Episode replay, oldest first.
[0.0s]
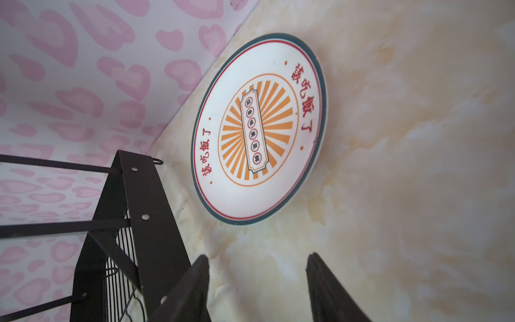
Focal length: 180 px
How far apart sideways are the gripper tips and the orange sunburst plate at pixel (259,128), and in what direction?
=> right: 0.6 cm
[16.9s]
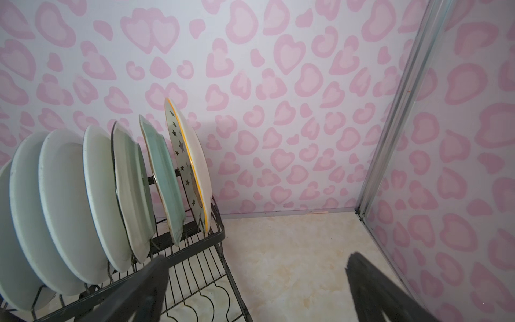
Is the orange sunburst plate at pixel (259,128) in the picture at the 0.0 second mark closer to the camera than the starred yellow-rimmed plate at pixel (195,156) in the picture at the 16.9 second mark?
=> yes
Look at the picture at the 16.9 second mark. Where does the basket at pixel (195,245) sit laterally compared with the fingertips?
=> left: 8.3 cm
